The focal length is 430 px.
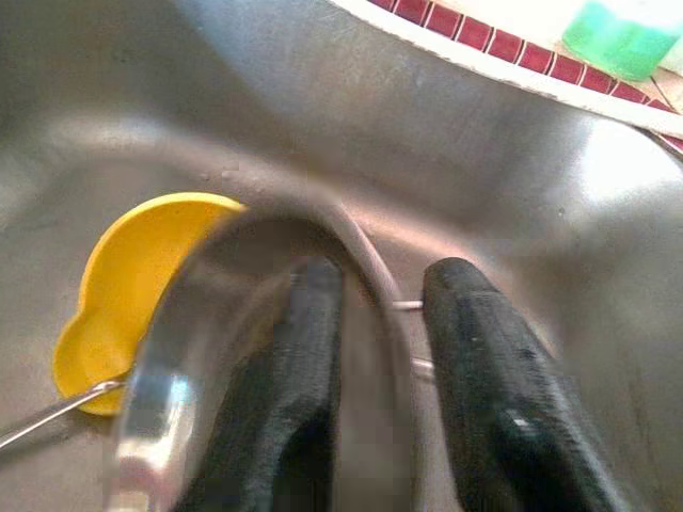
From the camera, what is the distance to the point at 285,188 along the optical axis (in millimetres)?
307

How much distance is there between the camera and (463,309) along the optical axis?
7.4cm

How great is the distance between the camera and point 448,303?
0.079 meters

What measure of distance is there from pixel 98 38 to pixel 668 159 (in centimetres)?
33.4

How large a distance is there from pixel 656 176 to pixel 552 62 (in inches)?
3.36

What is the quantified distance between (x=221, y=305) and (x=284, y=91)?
14.8 cm

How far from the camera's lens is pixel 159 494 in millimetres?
159

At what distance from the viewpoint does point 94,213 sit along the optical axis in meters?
0.262

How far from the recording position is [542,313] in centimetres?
27.8

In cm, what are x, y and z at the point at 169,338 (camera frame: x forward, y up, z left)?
(18.0, -3.8, 7.3)

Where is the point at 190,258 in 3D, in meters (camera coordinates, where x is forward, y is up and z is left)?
(0.178, -0.004, 0.063)

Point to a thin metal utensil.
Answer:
(48, 415)

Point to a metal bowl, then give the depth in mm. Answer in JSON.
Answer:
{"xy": [213, 320], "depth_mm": 182}

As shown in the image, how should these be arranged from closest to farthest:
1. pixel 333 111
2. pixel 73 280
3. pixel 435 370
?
pixel 435 370
pixel 73 280
pixel 333 111

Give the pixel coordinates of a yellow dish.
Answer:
[140,268]

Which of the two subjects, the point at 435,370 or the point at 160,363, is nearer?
the point at 435,370

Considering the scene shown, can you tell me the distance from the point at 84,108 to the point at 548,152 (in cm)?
29.5

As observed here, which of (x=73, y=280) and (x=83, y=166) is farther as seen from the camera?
(x=83, y=166)

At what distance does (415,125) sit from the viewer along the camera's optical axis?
0.261 metres

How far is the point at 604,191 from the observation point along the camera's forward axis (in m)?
0.244
